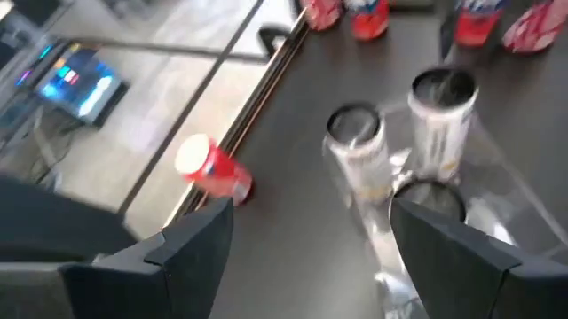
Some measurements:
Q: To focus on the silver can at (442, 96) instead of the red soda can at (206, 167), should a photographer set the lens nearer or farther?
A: nearer
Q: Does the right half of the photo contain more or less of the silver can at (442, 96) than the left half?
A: more
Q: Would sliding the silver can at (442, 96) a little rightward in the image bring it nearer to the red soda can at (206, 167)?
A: no
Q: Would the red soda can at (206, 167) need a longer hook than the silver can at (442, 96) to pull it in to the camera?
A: yes
